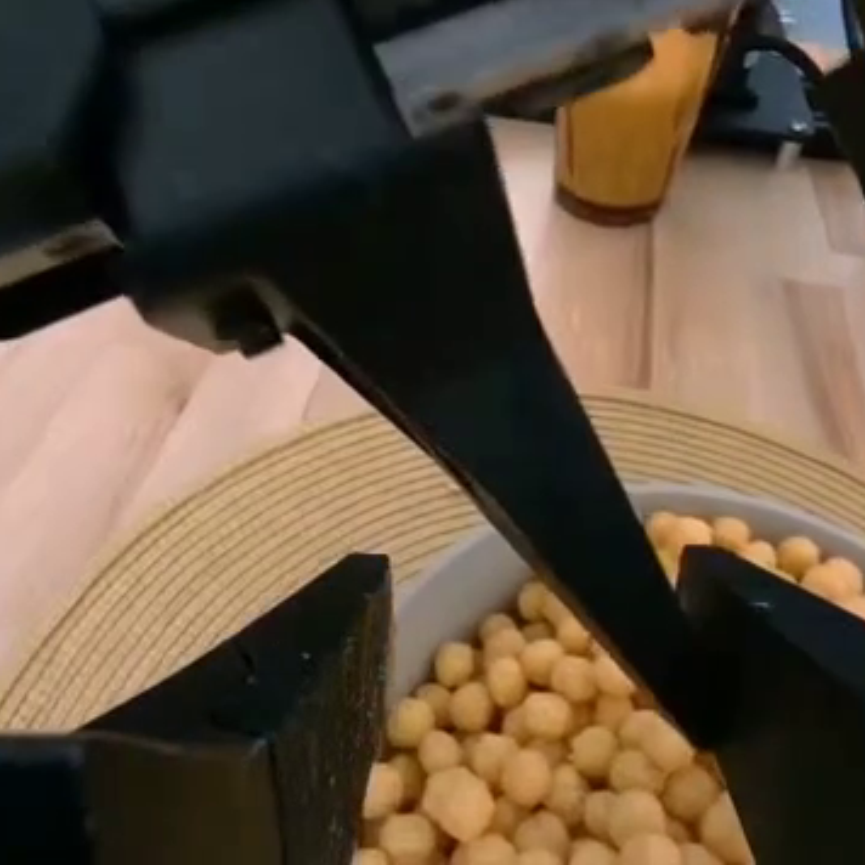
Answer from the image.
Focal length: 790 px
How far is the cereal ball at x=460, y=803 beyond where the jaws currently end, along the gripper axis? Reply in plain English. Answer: Around 0.028 m forward.
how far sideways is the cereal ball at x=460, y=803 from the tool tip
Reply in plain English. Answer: Looks like 0.011 m to the left.
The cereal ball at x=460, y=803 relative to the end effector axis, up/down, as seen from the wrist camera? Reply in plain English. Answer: Shift 0.072 m down to line up.
